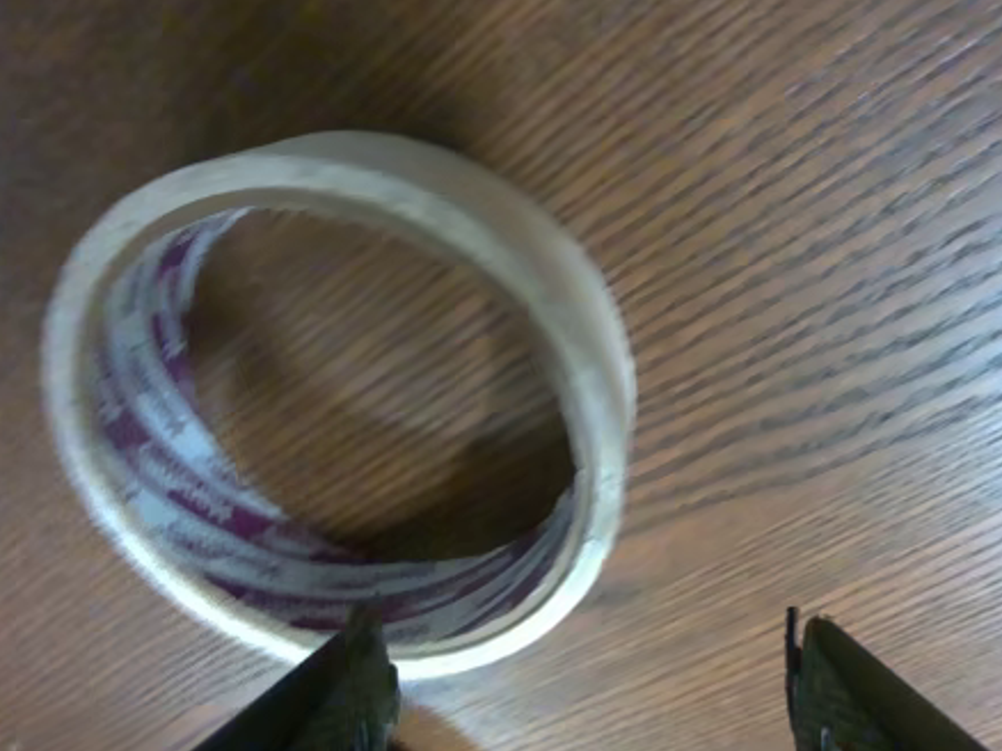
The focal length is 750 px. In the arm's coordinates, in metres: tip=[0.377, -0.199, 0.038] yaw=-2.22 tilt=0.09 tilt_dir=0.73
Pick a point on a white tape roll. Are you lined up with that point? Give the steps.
White tape roll: pixel (268, 582)
Spot straight below the gripper: (608, 541)
Gap right in the picture ≈ -0.065 m
Gap up in the picture ≈ -0.020 m
Picture right, in the arm's axes = (cos(yaw), sin(yaw)) = (cos(-2.22), sin(-2.22)) = (-0.605, -0.797)
Picture up, in the arm's axes = (-sin(yaw), cos(yaw)) = (0.797, -0.605)
Move = gap right × picture right + gap up × picture up = -0.065 × (-0.605, -0.797) + (-0.020) × (0.797, -0.605) = (0.023, 0.064) m
New position = tip + move = (0.377, -0.199) + (0.023, 0.064) = (0.400, -0.135) m
Length of the move = √(0.023² + 0.064²) = 0.068 m
Lined up (within 0.02 m)? 0.068 ≥ 0.02, so no
